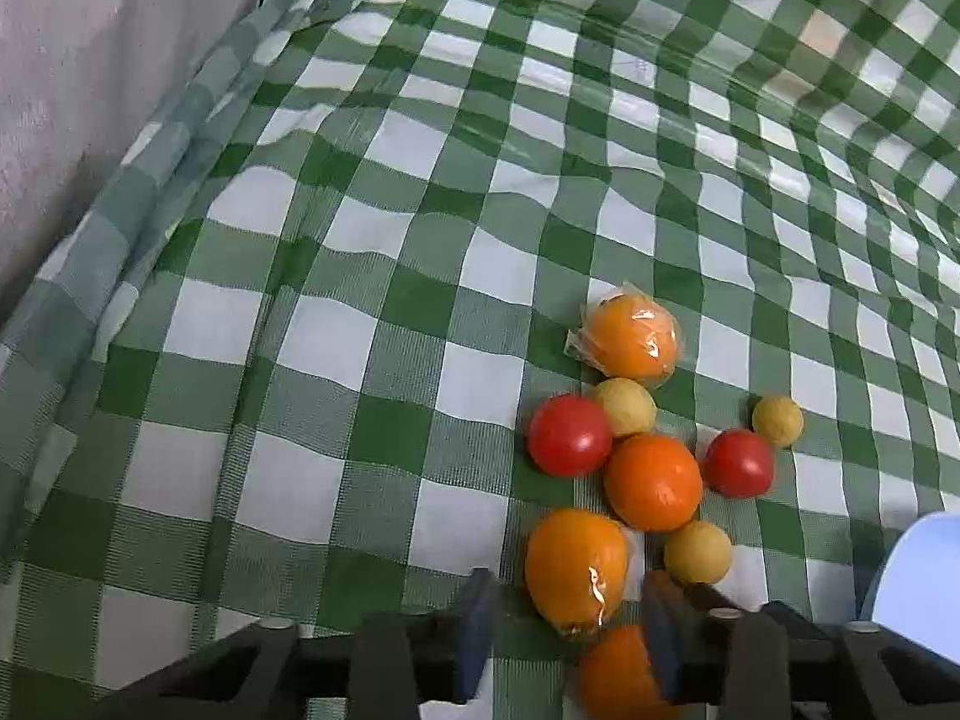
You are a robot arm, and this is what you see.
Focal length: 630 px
Pretend the robot grabs the blue plate at <951, 590> and brings it to the orange at <652, 480>. Does the gripper carry it left or right in the frame?
left
To bring the blue plate at <951, 590> to the yellow fruit at <698, 553>, is the motion to the right or to the left in the image?
left
Which way across the photo must the green-and-white checked cloth at <923, 146> be dragged so that it reaches the orange at <652, 480>? Answer right or left.
left
For grasp planning: is the width of the orange at <652, 480> less than 8 cm? True or false?
True.
The yellow fruit at <698, 553> stays put; to reach it, must the green-and-white checked cloth at <923, 146> move farther from the camera or closer to it?
closer
Seen from the camera, does the green-and-white checked cloth at <923, 146> appear farther or closer than the orange at <652, 480>?
farther
Up or down: where is the yellow fruit at <698, 553> in the image relative to the green-and-white checked cloth at <923, 146>?
down
The blue plate at <951, 590> is the target. Does the green-and-white checked cloth at <923, 146> need to go farther from the camera or closer to it to reach it? Answer with one word.
closer
